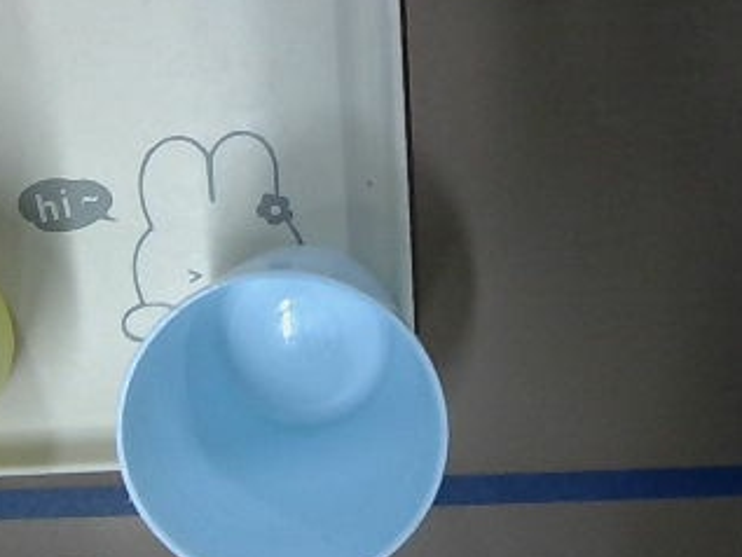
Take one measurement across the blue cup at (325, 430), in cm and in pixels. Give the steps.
Actual size: about 7.7 cm
Opposite edges: (118, 430), (445, 430)
Apparent size = 445 - 118 = 327 px
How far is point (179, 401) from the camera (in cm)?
29.0
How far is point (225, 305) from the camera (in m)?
0.330
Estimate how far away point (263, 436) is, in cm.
32.1
